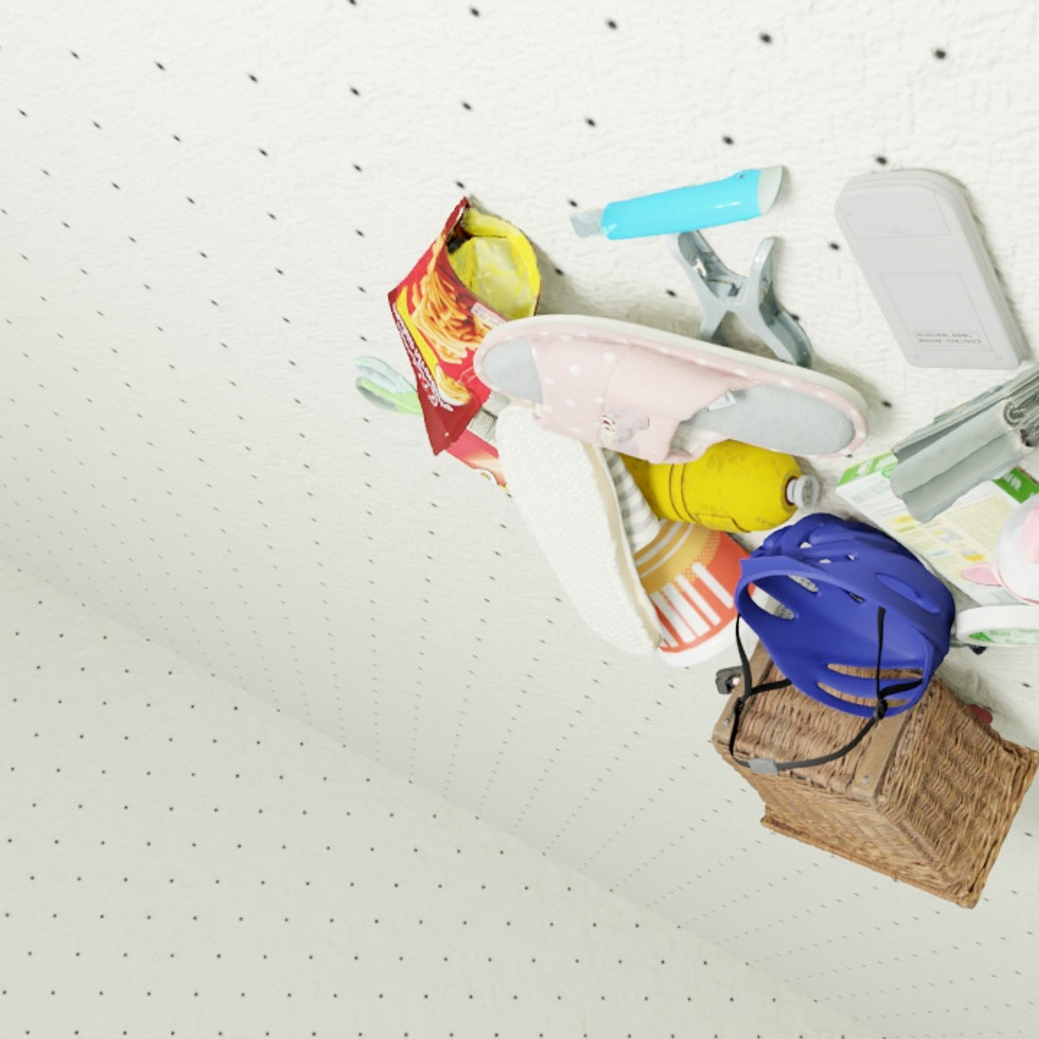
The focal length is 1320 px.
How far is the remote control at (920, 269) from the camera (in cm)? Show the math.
Edges: (886, 171), (969, 369)
Real size across the line of sight ≈ 12.4 cm
Size in the image = sqrt((969 - 886)^2 + (369 - 171)^2) = 215 px
Depth = focal length * real size / size in the image = 1320 * 12.4 / 215 = 76.1 cm
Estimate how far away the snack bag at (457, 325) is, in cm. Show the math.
Edges: (532, 245), (425, 429)
Real size across the line of sight ≈ 16.2 cm
Size in the image = sqrt((532 - 425)^2 + (429 - 245)^2) = 213 px
Depth = focal length * real size / size in the image = 1320 * 16.2 / 213 = 100.4 cm
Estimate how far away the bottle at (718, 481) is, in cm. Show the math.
Edges: (637, 487), (815, 487)
Real size across the line of sight ≈ 14.0 cm
Size in the image = 815 - 637 = 178 px
Depth = focal length * real size / size in the image = 1320 * 14.0 / 178 = 103.8 cm
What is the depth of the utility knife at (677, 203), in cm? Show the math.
Edges: (577, 235), (783, 184)
Real size across the line of sight ≈ 13.2 cm
Size in the image = sqrt((783 - 577)^2 + (235 - 184)^2) = 212 px
Depth = focal length * real size / size in the image = 1320 * 13.2 / 212 = 82.2 cm
